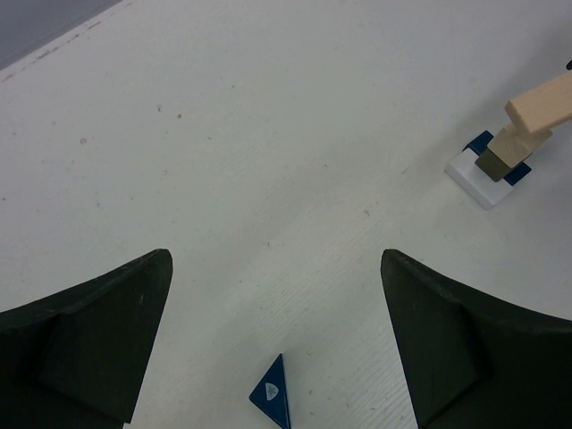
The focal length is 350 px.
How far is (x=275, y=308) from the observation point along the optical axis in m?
0.314

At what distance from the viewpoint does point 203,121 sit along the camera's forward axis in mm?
388

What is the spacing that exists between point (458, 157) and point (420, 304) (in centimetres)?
29.1

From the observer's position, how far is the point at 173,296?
31.9 cm

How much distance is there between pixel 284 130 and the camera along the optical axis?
382 mm

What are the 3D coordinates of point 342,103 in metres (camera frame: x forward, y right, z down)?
(0.394, 0.058, -0.129)

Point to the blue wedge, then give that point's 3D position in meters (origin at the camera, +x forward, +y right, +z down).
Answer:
(273,390), at (0.266, -0.014, 0.133)

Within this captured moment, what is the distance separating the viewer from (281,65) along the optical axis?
0.416 m

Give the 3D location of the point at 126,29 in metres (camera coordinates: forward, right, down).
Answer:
(0.442, -0.212, -0.242)

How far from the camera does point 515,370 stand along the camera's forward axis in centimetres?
6.2

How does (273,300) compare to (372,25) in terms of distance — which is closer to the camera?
(273,300)

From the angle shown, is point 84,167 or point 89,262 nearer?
point 89,262

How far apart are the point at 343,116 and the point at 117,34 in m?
0.309

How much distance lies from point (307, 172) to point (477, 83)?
9.10 inches

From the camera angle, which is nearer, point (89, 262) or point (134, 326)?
point (134, 326)

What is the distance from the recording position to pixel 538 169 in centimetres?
36.0

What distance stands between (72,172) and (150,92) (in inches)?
4.95

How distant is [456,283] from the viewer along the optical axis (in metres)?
0.102
